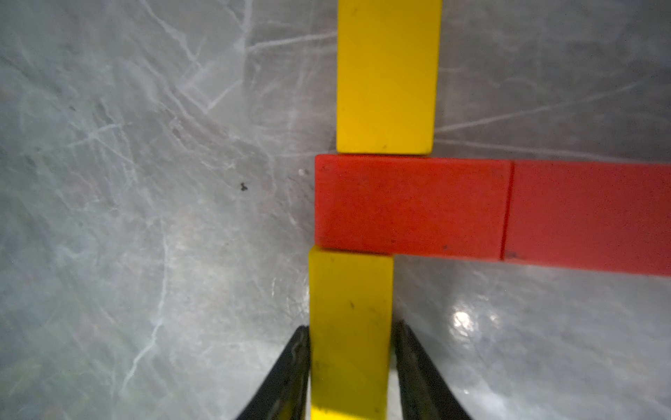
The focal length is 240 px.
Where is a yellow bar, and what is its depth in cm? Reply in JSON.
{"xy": [350, 288], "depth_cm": 8.1}
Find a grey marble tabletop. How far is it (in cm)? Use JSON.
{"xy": [145, 218], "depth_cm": 10.5}
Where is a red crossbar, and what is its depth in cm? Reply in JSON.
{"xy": [410, 204], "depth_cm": 7.3}
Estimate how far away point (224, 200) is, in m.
0.098
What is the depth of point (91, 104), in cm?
10.1
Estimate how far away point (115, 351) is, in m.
0.120
